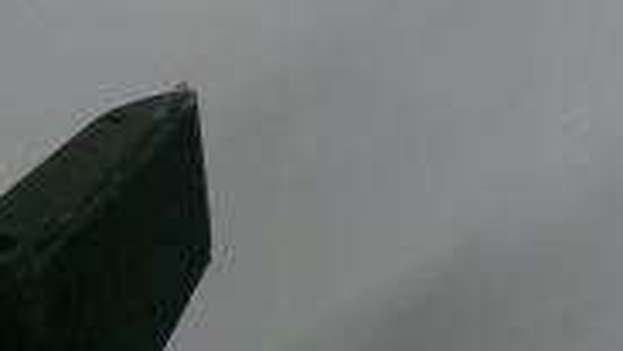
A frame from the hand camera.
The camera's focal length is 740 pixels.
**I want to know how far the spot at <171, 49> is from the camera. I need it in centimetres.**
18.6

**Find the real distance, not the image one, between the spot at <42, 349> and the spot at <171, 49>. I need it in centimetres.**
12.5

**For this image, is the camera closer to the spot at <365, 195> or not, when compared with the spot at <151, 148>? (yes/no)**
No

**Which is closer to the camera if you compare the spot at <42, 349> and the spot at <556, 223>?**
spot at <42, 349>

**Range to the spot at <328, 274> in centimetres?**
14.9

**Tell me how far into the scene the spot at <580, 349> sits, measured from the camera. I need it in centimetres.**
13.0

